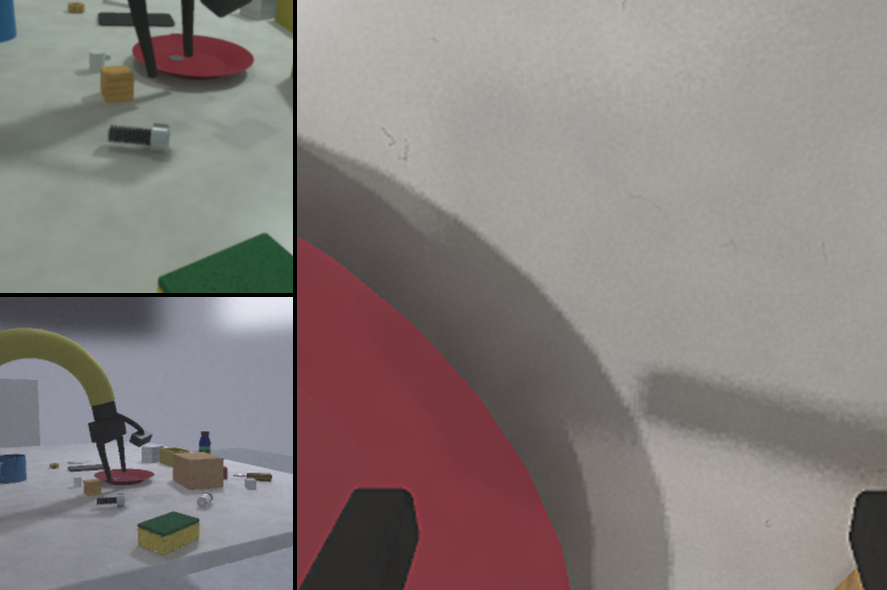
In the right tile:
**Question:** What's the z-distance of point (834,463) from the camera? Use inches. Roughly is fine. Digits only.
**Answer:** 6

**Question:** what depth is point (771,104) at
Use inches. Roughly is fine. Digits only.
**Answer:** 5

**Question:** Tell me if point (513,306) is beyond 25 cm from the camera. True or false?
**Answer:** false

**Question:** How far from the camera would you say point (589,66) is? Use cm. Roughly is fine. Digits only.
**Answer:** 14

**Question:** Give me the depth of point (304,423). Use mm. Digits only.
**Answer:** 170

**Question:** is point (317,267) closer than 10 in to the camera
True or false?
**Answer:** true

